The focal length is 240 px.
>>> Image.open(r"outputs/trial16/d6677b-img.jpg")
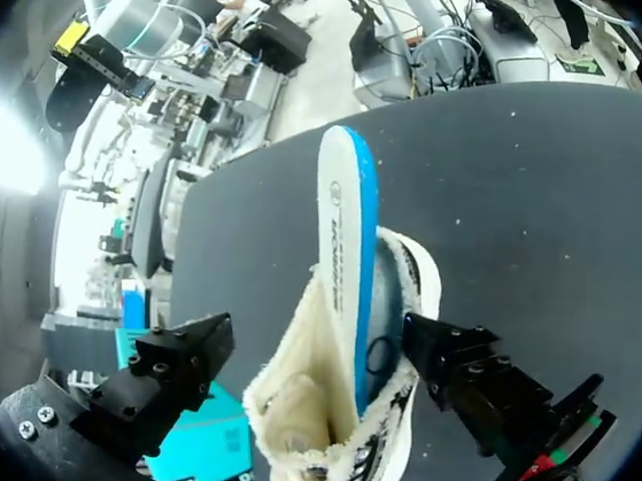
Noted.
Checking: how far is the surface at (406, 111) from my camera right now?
19.0 cm
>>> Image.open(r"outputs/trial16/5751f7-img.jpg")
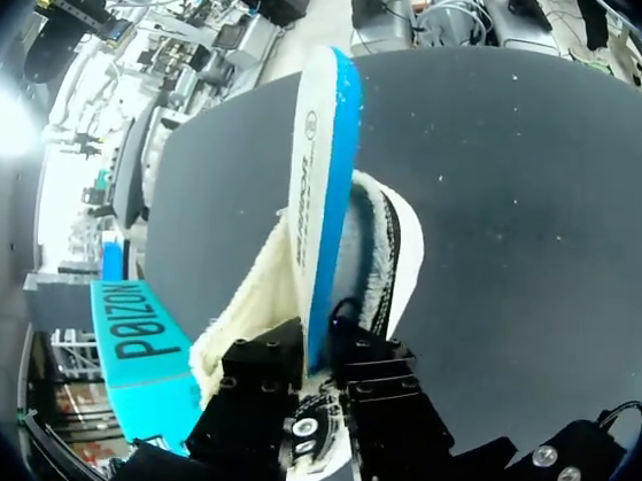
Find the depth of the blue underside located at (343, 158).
7.7 cm
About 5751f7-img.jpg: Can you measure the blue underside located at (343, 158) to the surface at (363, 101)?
12.9 cm
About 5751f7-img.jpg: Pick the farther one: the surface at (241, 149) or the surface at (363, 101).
The surface at (241, 149)
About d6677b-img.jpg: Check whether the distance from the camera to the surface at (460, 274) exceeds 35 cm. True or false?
False
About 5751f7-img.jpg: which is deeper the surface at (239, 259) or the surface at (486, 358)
The surface at (239, 259)
